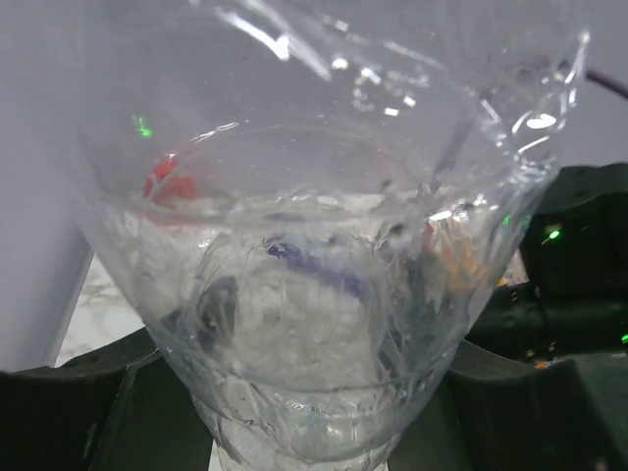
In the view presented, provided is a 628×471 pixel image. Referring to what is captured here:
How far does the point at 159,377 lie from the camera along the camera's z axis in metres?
0.08

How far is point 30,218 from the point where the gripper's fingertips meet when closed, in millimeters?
506

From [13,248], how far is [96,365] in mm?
507

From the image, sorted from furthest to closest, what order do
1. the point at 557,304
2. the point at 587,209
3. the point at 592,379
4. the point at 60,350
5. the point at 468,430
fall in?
the point at 60,350, the point at 557,304, the point at 587,209, the point at 468,430, the point at 592,379

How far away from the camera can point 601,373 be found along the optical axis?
0.03 m

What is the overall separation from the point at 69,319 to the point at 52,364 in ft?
0.22

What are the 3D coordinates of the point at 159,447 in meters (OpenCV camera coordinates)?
(-0.032, 0.042, 0.077)

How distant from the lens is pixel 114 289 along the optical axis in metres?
0.56

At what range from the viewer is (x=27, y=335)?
483mm

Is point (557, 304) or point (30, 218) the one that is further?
point (30, 218)

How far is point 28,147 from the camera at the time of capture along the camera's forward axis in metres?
0.49

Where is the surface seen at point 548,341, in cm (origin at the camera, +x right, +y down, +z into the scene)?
(15.1, 6.6, 24.8)

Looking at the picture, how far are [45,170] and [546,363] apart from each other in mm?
629

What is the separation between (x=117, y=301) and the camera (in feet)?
1.79

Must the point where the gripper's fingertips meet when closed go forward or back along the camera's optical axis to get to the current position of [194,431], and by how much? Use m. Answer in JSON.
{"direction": "back", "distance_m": 0.051}

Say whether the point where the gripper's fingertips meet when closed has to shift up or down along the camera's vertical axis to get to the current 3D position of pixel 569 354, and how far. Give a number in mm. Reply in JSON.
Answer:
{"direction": "down", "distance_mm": 55}

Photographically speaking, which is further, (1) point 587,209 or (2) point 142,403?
(1) point 587,209

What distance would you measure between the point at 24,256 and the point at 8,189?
0.09 metres

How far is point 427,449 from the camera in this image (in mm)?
70

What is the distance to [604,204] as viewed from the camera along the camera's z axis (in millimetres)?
199

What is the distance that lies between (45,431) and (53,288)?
600mm

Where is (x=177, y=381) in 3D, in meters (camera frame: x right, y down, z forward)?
(-0.032, 0.032, 0.087)

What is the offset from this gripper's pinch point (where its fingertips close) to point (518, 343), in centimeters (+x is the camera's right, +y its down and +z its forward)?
(14.3, 5.1, 10.9)

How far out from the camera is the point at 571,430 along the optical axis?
0.04 metres

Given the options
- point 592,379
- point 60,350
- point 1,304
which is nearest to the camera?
point 592,379

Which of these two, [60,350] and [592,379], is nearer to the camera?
[592,379]
